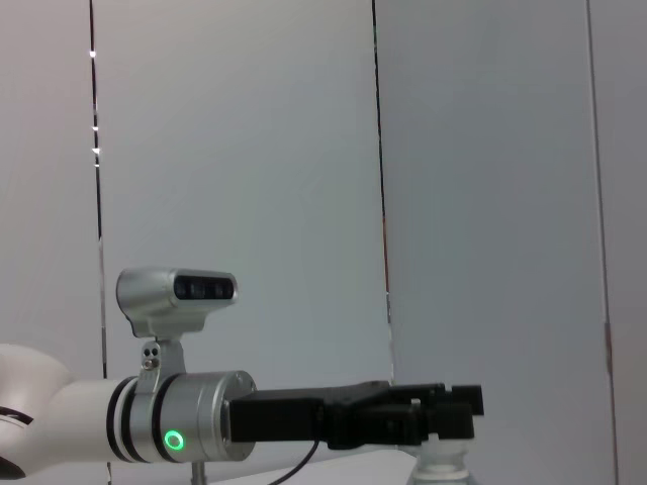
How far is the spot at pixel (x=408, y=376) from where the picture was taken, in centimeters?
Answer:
88.3 cm
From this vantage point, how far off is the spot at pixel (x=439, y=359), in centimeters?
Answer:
81.0 cm
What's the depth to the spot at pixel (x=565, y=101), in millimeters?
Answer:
594 mm
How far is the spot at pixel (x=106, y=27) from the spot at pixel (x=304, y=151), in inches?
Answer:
11.8 in
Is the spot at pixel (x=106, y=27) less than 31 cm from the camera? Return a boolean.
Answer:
false
